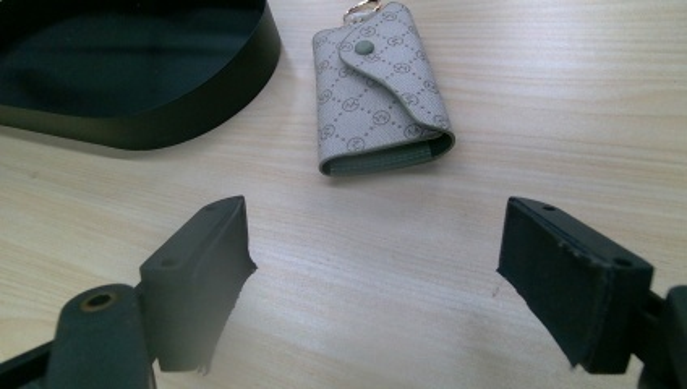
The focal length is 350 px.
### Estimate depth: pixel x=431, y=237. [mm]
The depth is 154 millimetres.

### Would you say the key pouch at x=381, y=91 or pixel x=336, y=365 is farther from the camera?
I'd go with the key pouch at x=381, y=91.

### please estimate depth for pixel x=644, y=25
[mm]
Looks like 196 millimetres.

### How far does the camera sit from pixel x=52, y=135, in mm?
About 241 millimetres from the camera.

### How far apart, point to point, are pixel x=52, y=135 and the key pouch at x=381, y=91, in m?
My estimate is 0.229 metres.

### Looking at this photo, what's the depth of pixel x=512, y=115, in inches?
7.1 inches from the camera.

